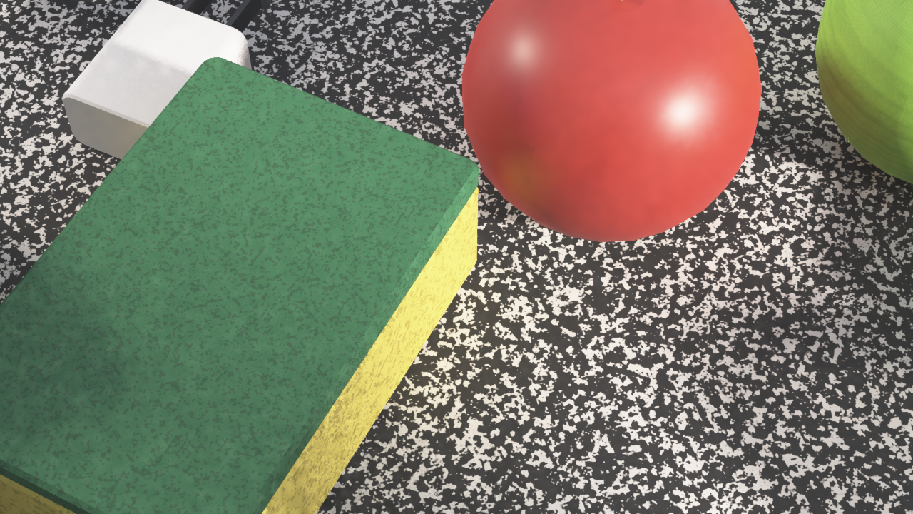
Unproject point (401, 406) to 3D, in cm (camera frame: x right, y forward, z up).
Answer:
(-1.2, 34.3, -3.2)

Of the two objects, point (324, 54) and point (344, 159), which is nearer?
point (344, 159)

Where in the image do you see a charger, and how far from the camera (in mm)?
(149, 69), 375 mm

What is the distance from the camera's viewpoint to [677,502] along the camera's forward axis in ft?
1.081

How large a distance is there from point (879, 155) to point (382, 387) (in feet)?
0.406

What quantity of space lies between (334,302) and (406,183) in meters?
0.033

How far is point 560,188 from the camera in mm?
333

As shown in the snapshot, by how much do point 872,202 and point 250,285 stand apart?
0.152 meters

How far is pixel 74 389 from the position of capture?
11.99 inches

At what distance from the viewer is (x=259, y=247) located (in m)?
0.324

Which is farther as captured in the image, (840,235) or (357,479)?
(840,235)

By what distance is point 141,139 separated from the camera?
1.118 feet

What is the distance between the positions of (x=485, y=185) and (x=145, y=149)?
83 mm

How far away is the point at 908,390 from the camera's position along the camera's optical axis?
346 mm

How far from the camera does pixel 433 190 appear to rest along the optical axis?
1.092 ft

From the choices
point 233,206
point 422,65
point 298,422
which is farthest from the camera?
point 422,65

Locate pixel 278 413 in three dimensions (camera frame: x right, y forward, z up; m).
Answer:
(-0.034, 0.302, -0.030)

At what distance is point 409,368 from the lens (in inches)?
13.72
